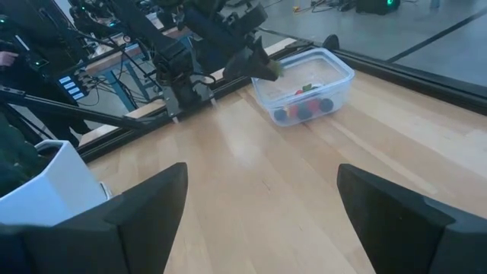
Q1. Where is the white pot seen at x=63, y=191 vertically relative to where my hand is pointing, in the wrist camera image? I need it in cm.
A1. 14.7 down

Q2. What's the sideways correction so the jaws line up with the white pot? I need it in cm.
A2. 27.7 left

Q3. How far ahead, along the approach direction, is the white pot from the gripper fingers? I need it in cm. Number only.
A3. 21.1

